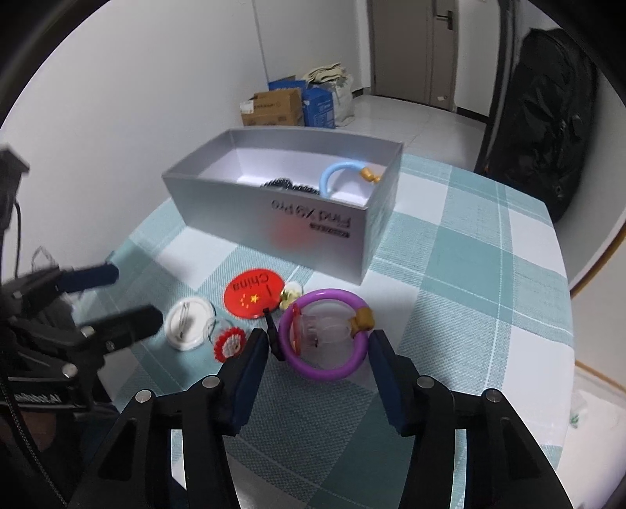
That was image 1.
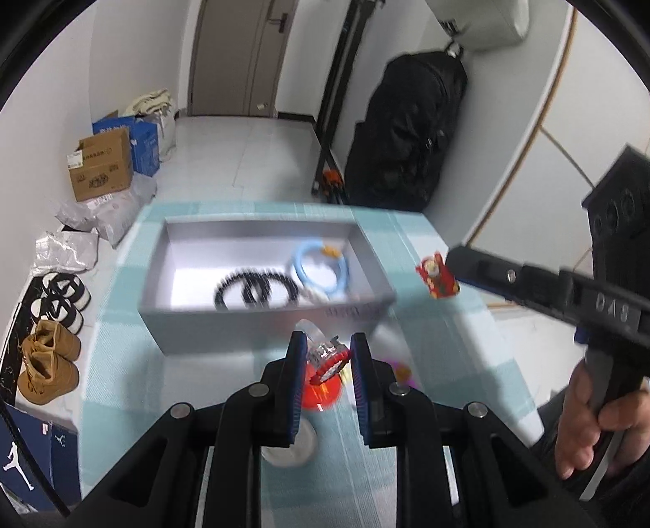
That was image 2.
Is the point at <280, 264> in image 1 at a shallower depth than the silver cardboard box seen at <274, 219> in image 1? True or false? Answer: False
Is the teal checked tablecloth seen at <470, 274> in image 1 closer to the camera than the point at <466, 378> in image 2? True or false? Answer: True
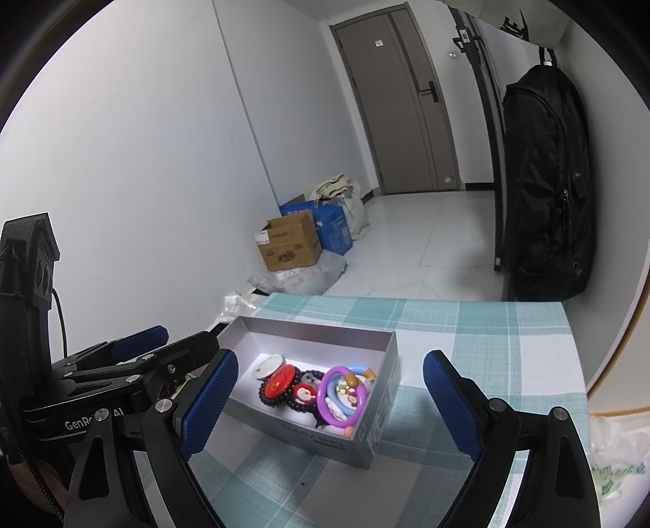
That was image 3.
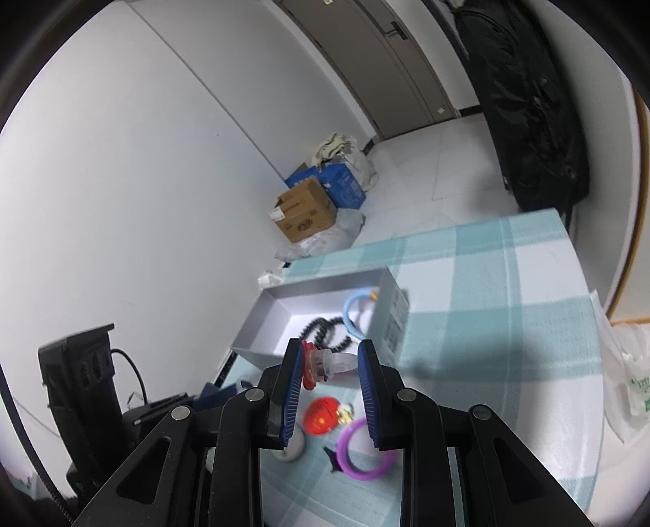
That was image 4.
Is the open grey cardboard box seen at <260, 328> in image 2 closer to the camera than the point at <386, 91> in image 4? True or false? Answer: True
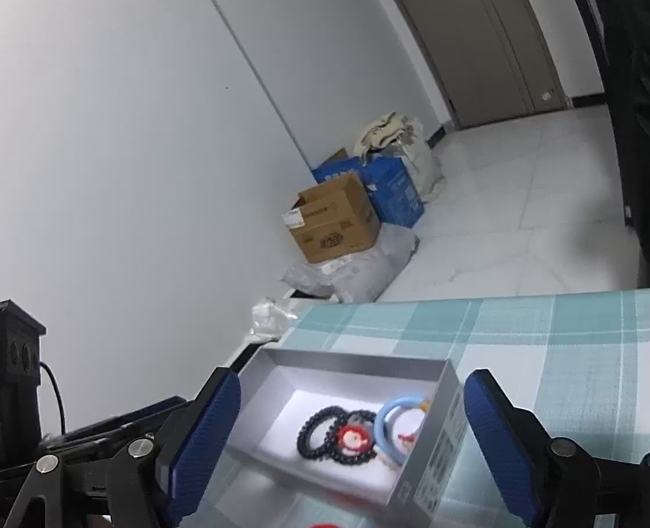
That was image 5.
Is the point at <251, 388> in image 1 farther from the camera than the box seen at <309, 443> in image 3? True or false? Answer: False
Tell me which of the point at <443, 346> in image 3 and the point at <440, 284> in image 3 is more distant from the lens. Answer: The point at <440, 284> in image 3
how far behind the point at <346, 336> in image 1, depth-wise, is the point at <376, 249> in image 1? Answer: Approx. 0.041 m
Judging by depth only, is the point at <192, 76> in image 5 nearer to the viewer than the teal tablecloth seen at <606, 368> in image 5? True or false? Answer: False
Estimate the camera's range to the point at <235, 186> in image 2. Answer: Approx. 1.126 m
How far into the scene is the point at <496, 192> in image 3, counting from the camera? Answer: Approx. 0.738 m
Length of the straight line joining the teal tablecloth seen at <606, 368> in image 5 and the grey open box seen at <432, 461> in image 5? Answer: Approx. 0.137 m
